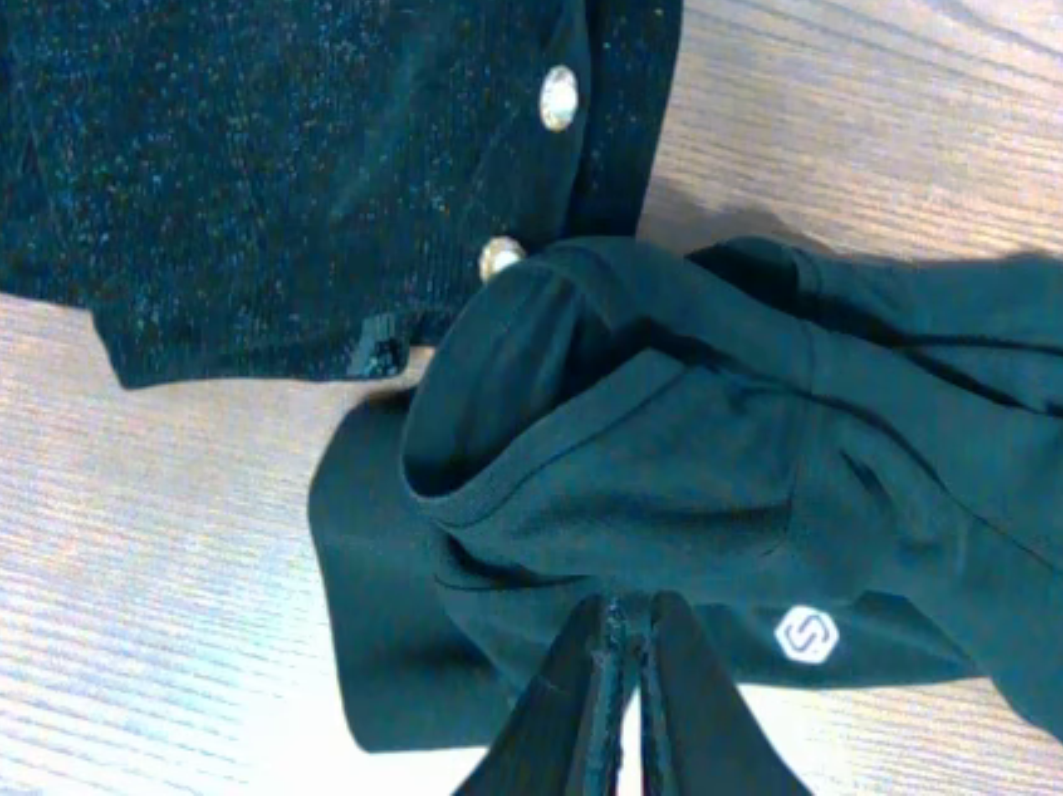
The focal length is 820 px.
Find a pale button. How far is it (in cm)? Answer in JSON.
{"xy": [556, 101], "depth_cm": 30.2}
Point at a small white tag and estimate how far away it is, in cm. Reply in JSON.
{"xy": [807, 634], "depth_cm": 32.4}
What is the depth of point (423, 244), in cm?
28.2
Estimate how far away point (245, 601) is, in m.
0.323
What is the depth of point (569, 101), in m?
0.306
